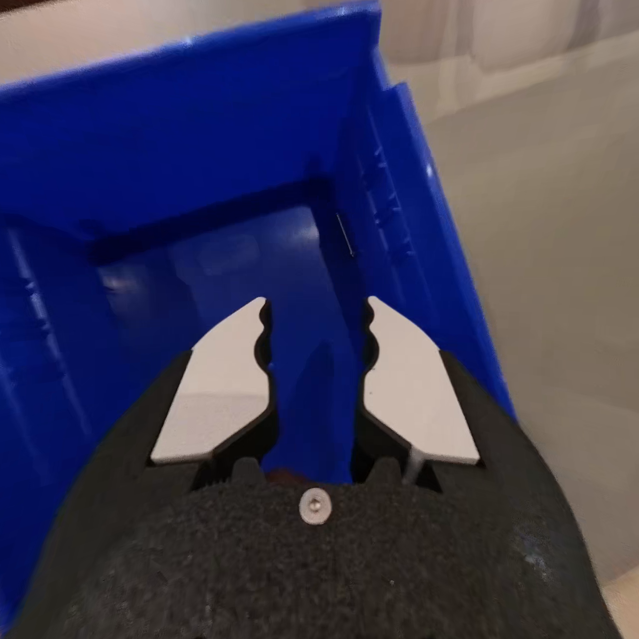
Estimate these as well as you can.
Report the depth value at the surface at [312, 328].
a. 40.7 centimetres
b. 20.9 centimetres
b
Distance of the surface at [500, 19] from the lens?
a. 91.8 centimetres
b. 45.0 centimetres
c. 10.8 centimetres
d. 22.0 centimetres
d
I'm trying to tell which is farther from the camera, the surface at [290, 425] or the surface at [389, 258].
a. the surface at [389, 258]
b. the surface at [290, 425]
b
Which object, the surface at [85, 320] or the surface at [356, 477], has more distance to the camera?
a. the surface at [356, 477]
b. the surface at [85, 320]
a
